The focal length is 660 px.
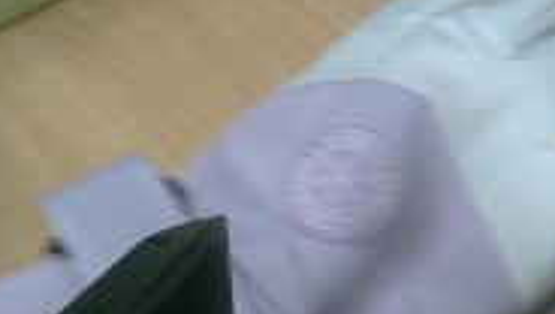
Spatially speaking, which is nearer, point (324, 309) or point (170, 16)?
point (324, 309)

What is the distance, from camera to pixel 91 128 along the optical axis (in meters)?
0.290

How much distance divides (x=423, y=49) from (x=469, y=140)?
33mm

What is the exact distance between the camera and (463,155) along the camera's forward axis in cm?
16.5

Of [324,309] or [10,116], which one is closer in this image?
[324,309]

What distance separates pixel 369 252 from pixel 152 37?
205 millimetres

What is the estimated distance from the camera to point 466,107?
0.569ft

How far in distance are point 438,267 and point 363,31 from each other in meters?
0.083

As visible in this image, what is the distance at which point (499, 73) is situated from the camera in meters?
0.179

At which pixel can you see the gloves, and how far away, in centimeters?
(408, 185), 15.5 centimeters

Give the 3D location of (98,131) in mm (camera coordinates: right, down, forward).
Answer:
(-70, -9, 288)

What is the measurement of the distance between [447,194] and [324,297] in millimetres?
41

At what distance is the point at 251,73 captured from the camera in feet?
0.979

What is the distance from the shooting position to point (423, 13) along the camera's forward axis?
7.83 inches

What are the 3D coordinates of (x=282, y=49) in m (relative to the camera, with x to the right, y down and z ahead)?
(0.004, -0.047, 0.306)

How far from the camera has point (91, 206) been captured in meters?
0.159

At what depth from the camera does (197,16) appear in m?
0.329

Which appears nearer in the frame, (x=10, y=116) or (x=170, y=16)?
(x=10, y=116)
